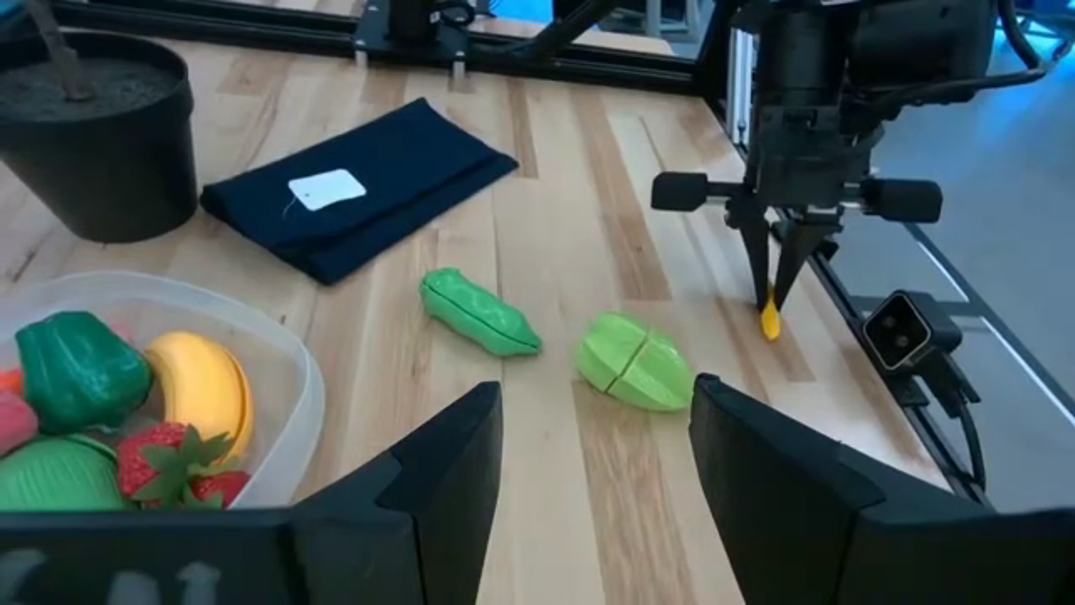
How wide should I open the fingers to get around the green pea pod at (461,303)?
Around 0.030 meters
